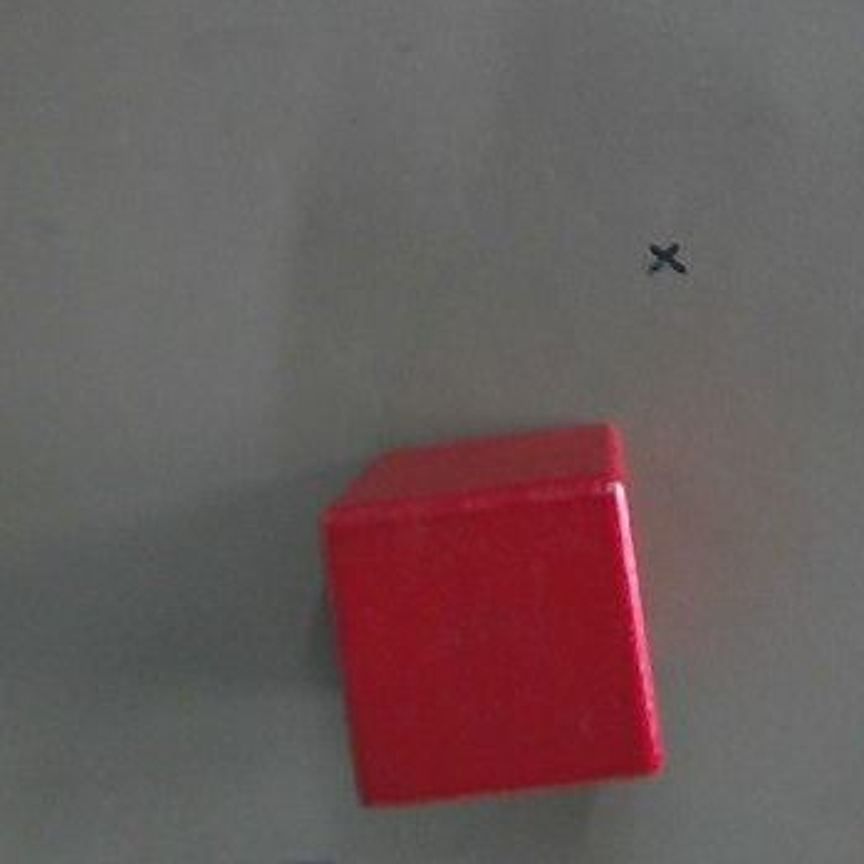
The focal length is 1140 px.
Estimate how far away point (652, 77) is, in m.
0.228
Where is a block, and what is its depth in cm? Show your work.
Pixel: (483, 585)
Edge pixels: (465, 443), (512, 789)
Size in the image = √((512 - 465)² + (789 - 443)²) = 349 px
Actual size ≈ 6.1 cm
Distance from the camera = focal length × actual size / size in the image = 1140 × 6.1 / 349 = 19.9 cm
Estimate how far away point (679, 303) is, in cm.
23.0
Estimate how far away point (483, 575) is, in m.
0.181
